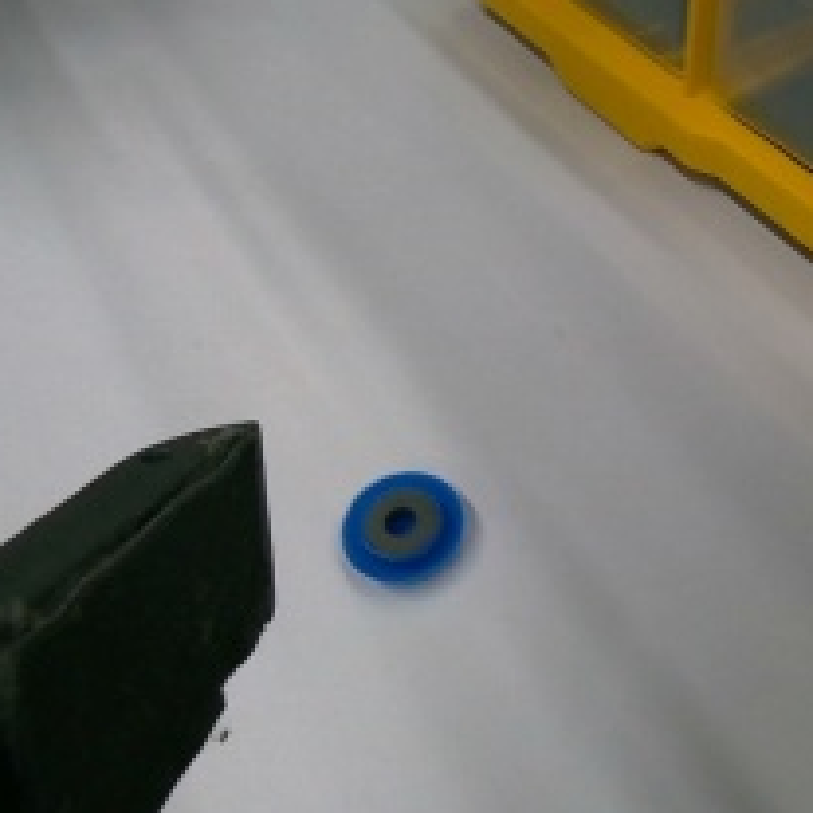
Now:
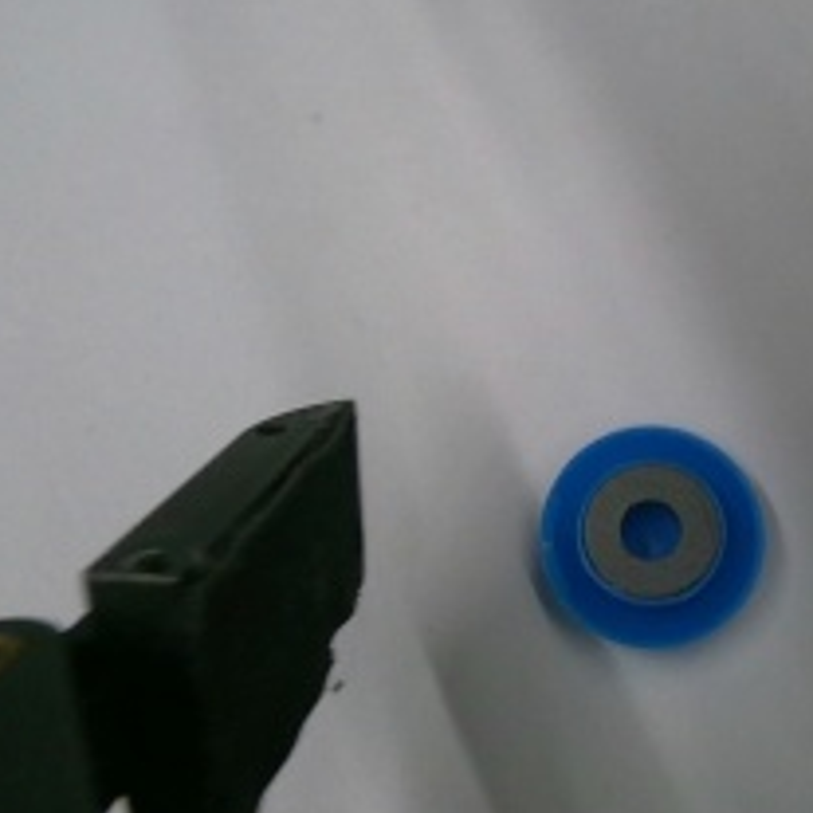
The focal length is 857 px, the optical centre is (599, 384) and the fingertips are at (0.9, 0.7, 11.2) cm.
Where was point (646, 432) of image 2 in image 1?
[399, 475]
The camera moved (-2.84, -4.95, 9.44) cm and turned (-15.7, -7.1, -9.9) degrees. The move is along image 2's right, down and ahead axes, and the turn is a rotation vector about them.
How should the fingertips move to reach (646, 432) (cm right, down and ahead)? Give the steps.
In image 1: (399, 475)
Lens distortion: small
With the camera's turn undone = (399, 475) rotated by (15.7, 7.1, 9.9) degrees = (514, 213)
Disparity in y = 213 - 432 = -219 px
Pixels from centre = 213 - 384 = -171 px
Depth = (focal length · move down - pixels from centre · move ahead) / disparity = (857 · (-4.95) - (-171) · 9.44) / (-219) = (-4242.15 - (-1614.24)) / (-219) = -2627.91 / (-219) = 12.0 cm
Right of the camera = (x - centre x) · depth / focal length = (646 - 599) · 12.0 / 857 = 0.7 cm
Down from the camera = (y - centre y) · depth / focal length = (432 - 384) · 12.0 / 857 = 0.7 cm
Offset = (right, down, depth) - fingertips = (0.7, 0.7, 12.0) - (0.9, 0.7, 11.2) = (-0.2, 0.0, 0.8) cm
Between the fingers? maybe
